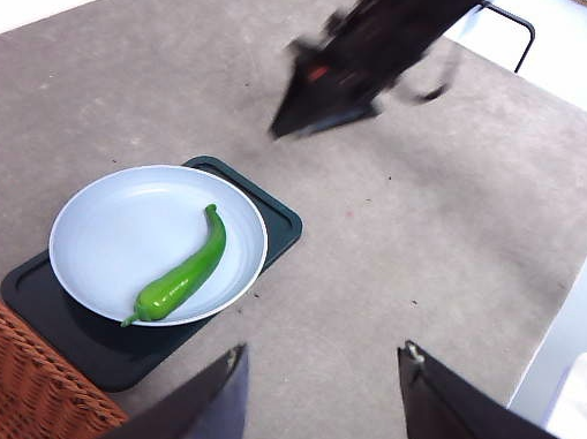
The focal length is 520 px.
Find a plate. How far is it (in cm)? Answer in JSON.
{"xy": [128, 227], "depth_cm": 54.0}
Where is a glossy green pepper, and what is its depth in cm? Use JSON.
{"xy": [170, 290], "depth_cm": 47.1}
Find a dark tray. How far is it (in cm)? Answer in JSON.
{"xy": [115, 356], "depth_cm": 45.7}
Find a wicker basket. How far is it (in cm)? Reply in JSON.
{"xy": [21, 406], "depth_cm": 40.8}
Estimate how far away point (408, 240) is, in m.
0.603
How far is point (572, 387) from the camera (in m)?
0.518
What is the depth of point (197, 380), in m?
0.107
